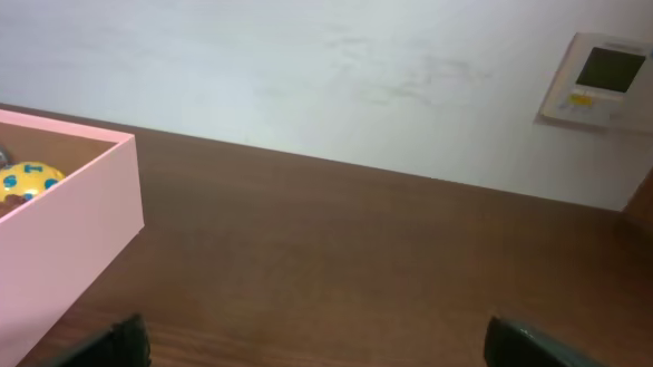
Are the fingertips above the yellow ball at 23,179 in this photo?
no
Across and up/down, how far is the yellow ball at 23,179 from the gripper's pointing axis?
left by 25.7 cm, down by 4.1 cm
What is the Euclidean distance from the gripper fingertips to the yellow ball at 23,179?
33.7 cm
